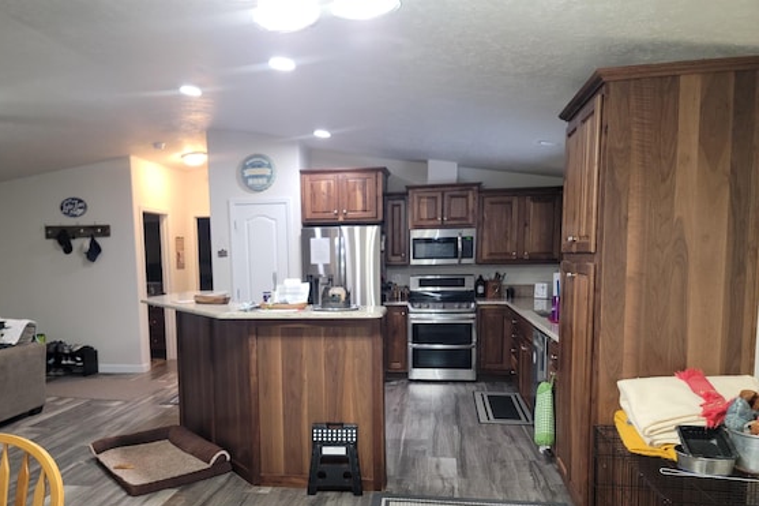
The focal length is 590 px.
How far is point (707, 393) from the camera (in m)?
2.29
